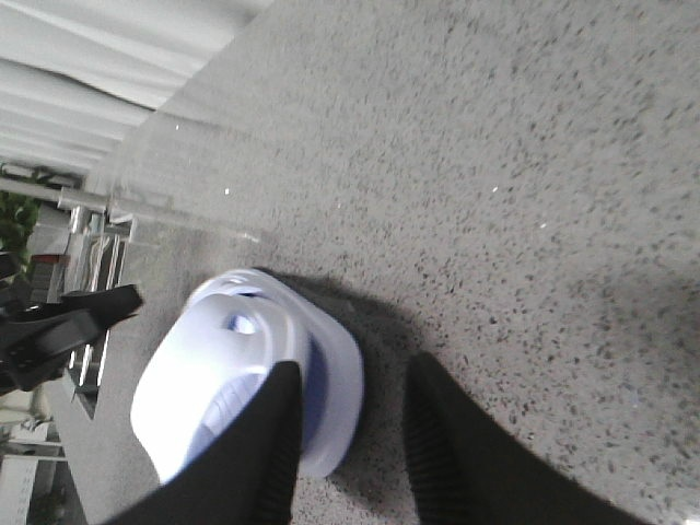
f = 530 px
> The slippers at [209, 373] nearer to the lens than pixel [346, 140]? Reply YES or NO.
YES
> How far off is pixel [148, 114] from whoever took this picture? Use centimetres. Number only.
95.1
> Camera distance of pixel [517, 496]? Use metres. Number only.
0.066
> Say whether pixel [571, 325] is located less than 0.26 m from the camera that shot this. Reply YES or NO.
YES
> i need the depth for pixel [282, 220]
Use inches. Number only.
16.4
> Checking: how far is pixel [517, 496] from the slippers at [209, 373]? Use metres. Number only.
0.201
